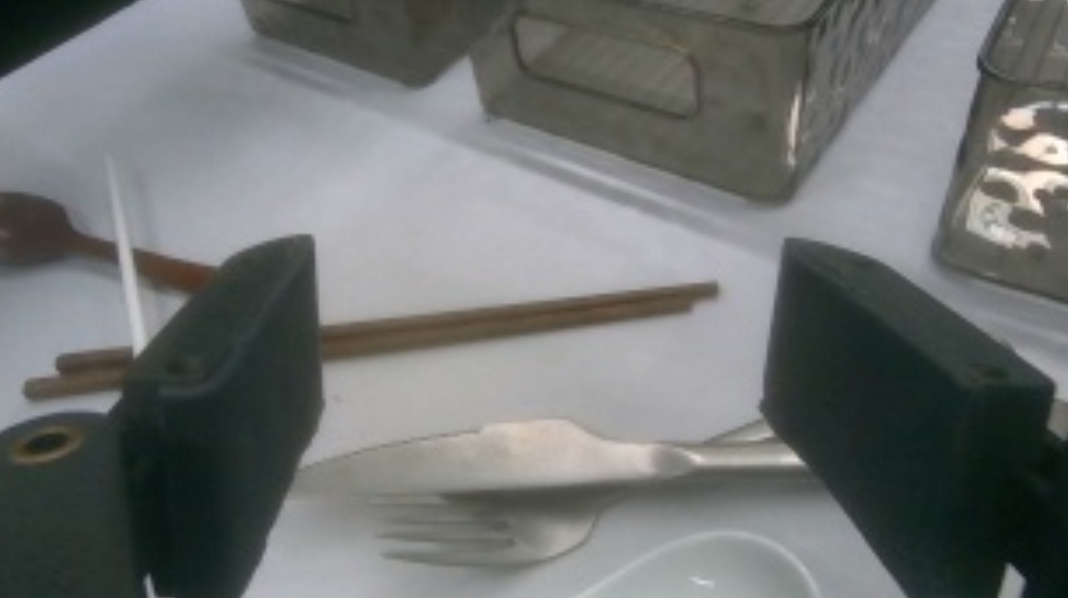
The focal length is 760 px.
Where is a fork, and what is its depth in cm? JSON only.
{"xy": [495, 526], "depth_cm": 21.2}
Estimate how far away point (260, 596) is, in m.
0.217
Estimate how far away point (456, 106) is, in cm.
37.4
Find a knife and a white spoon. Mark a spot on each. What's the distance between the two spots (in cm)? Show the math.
Knife: pixel (519, 452), depth ≈ 21.6 cm
White spoon: pixel (716, 596), depth ≈ 18.3 cm
Difference across the image ≈ 5.2 cm
Depth difference = 21.6 - 18.3 = 3.3 cm
Distance = sqrt(difference across the image^2 + depth difference^2) = sqrt(5.2^2 + 3.3^2) = 6.2 cm
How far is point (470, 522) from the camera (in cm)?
21.7
